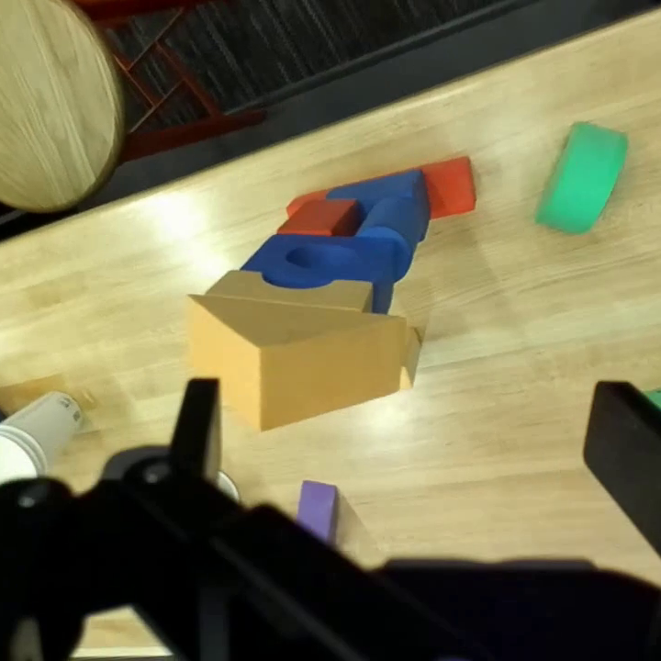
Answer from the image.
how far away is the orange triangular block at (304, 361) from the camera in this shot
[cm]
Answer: I'd estimate 27.0cm.
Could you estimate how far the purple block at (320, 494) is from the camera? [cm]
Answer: 72.3cm from the camera.
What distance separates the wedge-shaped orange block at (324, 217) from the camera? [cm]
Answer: 43.1cm, roughly.
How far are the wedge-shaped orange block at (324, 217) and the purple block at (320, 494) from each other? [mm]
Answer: Roughly 383mm.
